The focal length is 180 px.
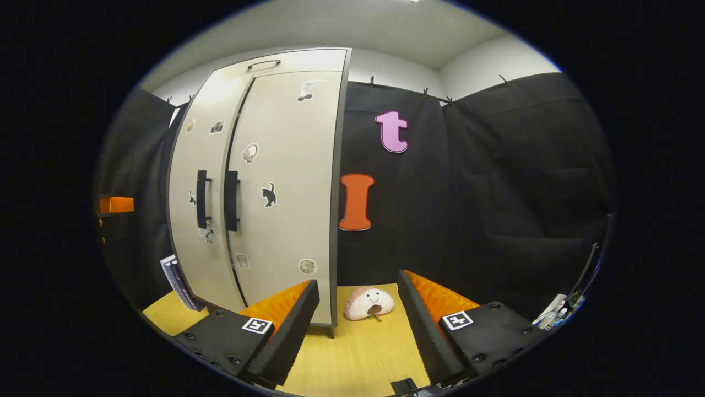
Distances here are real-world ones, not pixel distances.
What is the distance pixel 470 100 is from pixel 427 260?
1.208m

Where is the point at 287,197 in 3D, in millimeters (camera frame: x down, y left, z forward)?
(-15, 148, 375)

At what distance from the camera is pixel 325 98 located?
1.204 ft

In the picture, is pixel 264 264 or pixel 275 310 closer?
pixel 275 310

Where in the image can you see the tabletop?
(358, 353)

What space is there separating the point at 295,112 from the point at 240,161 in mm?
191

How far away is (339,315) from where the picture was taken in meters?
0.625

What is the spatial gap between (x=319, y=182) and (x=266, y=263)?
0.875 ft

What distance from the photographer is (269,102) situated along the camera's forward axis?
355 mm

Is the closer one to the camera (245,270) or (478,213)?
(245,270)

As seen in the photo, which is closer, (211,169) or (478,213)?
(211,169)

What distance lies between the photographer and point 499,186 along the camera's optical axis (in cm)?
67.3

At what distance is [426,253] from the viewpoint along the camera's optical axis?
964 mm

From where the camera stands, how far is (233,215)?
0.360 meters

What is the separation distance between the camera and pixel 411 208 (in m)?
0.948

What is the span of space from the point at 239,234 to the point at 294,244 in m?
0.149

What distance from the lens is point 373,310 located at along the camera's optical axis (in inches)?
23.72

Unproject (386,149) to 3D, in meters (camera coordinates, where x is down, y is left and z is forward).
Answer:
(-0.335, -0.183, 0.926)
